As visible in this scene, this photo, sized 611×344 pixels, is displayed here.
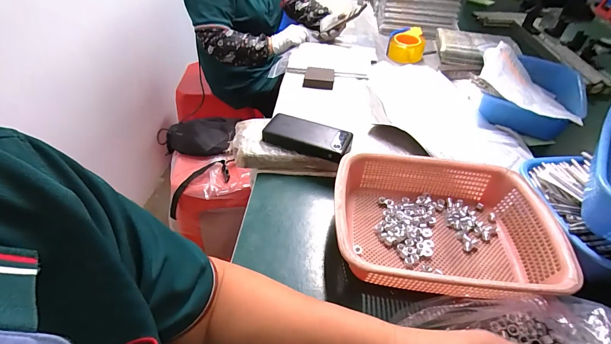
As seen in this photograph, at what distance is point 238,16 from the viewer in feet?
3.234

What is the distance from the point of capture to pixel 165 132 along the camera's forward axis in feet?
3.367

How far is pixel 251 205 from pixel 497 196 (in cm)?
39.8

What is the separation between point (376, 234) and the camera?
0.473 m

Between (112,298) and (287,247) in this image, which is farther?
(287,247)

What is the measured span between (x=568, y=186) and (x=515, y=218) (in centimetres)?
8.9

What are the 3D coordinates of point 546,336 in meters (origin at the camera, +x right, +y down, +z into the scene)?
(0.284, 0.193, 0.367)

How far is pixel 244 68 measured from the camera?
3.449ft

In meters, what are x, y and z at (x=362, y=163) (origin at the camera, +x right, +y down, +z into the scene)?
(0.092, -0.014, 0.507)

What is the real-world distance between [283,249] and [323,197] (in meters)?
0.120

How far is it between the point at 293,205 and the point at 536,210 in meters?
0.353

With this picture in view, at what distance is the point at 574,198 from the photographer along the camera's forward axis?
0.451 metres

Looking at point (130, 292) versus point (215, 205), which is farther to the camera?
point (215, 205)

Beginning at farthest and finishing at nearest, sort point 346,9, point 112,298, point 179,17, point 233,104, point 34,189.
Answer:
point 346,9 > point 233,104 > point 179,17 > point 112,298 > point 34,189

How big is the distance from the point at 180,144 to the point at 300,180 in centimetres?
56.9

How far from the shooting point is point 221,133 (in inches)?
38.26

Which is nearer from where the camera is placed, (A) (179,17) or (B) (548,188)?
(B) (548,188)

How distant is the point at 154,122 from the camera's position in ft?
4.613

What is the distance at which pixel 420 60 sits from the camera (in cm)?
93.9

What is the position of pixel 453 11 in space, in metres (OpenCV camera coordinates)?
(0.483, -0.521, 1.017)

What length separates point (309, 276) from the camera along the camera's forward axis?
425 millimetres

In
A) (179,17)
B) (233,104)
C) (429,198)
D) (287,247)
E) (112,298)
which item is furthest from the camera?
(233,104)

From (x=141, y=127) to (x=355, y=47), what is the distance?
3.264 feet
